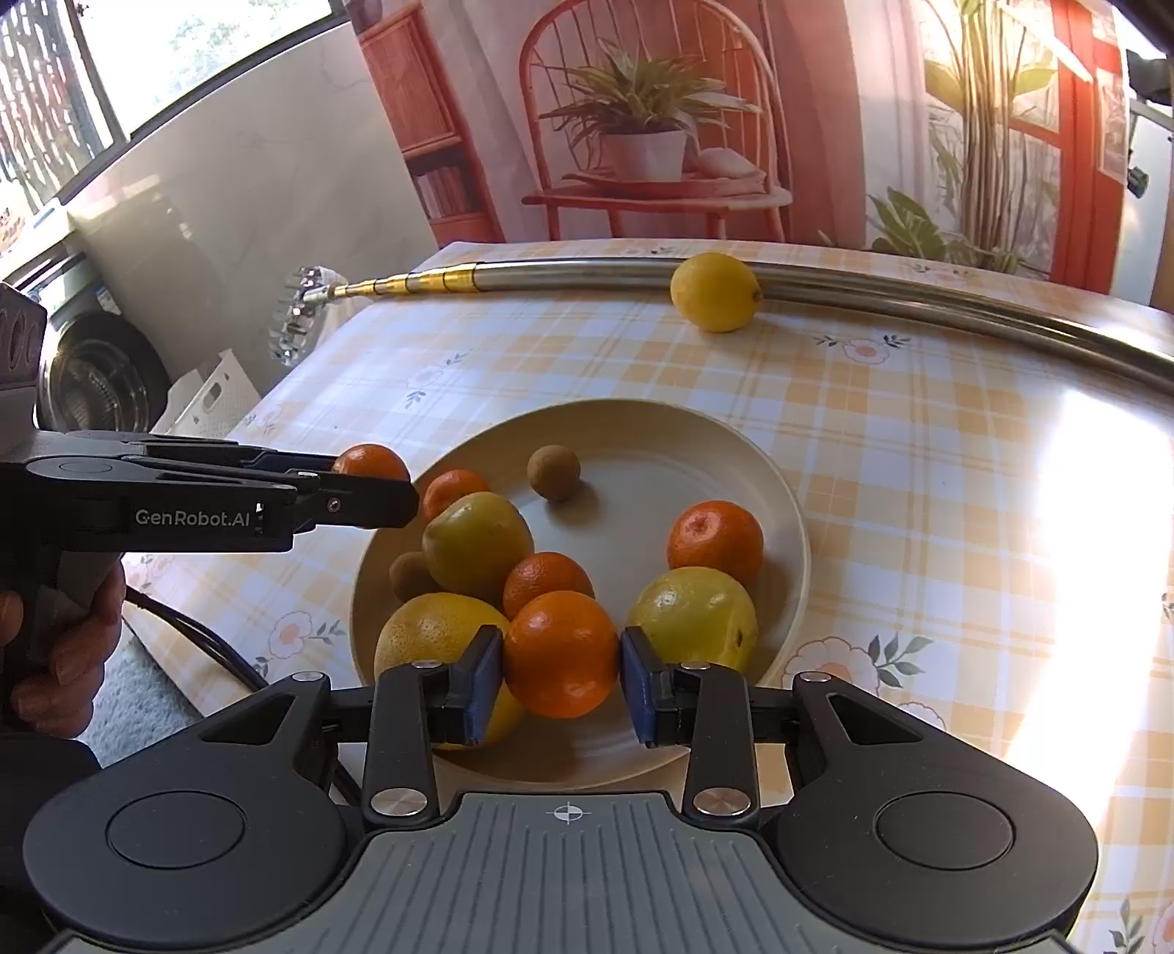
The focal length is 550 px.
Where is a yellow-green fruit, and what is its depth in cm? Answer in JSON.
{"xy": [695, 614], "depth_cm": 16.9}
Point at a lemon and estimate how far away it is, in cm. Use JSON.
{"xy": [715, 289], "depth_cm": 32.2}
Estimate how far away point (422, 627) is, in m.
0.171
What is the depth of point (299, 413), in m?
0.435
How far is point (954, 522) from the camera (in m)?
0.210
